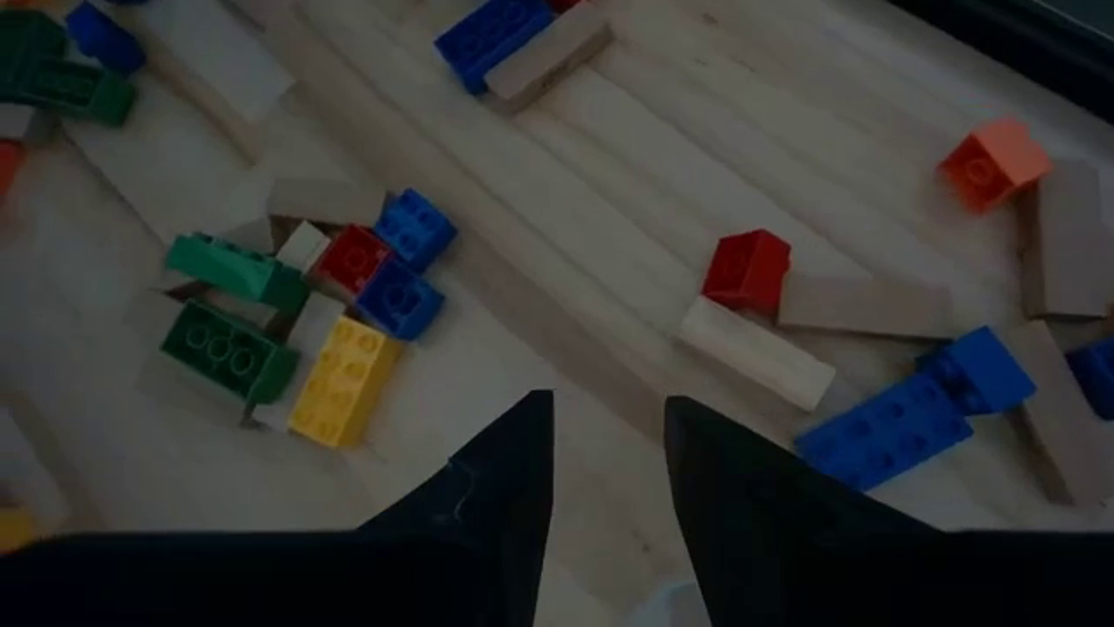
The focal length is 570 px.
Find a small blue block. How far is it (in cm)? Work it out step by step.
Position in the image: (401, 302)
Endpoints: (371, 279), (428, 324)
Apparent size = sqrt((428 - 371)**2 + (324 - 279)**2) = 73 px
True size ~ 3.9 cm
Distance from the camera = focal length * true size / apparent size = 570 * 3.9 / 73 = 30.5 cm
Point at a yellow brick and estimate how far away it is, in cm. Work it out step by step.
Position in the image: (357, 357)
Endpoints: (319, 441), (370, 328)
Apparent size = sqrt((370 - 319)**2 + (441 - 328)**2) = 124 px
True size ~ 6.2 cm
Distance from the camera = focal length * true size / apparent size = 570 * 6.2 / 124 = 28.5 cm
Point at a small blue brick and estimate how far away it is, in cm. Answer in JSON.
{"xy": [107, 42], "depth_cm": 37.3}
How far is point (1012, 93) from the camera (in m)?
0.290
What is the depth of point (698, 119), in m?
0.316
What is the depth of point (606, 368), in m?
0.292
